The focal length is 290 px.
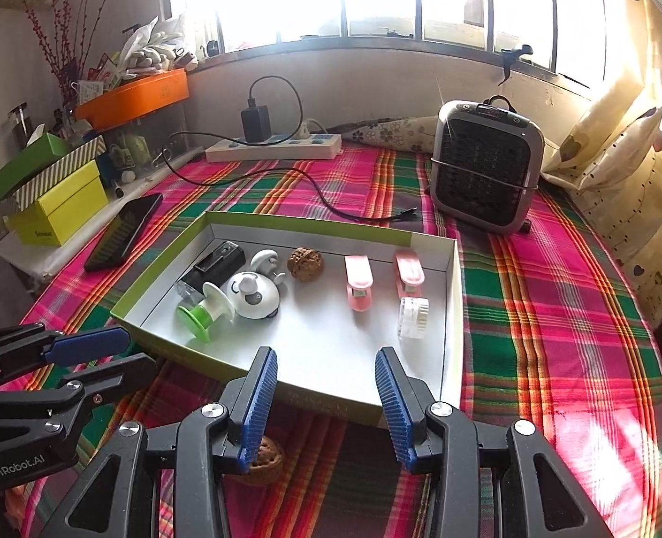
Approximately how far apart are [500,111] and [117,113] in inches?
24.81

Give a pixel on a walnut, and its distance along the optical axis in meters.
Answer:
(305, 262), 0.225 meters

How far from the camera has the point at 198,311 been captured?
7.26 inches

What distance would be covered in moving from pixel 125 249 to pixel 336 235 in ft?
0.834

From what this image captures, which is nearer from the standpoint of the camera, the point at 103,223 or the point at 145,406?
the point at 145,406

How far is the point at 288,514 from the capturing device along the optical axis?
11.0 cm

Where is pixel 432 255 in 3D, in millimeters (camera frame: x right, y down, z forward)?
(86, -12, 234)

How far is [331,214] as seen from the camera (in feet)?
1.042

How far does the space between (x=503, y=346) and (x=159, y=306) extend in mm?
283

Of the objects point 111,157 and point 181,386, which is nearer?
point 181,386

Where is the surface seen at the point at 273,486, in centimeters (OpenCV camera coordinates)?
(-3.0, 11.8, 12.2)

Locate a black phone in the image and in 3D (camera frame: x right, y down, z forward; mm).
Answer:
(125, 229), at (-275, -56, 316)

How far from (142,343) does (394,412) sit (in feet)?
0.632

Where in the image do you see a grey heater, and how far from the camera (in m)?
[485,165], 0.248 m

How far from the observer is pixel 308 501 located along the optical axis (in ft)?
0.381

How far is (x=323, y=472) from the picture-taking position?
0.129m

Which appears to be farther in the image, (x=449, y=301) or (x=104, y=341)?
(x=449, y=301)

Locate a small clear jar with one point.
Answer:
[414, 317]

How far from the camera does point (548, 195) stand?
381 mm

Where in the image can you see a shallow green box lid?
(452, 342)

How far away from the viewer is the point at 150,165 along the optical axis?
0.513 metres

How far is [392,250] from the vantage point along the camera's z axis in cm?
24.2
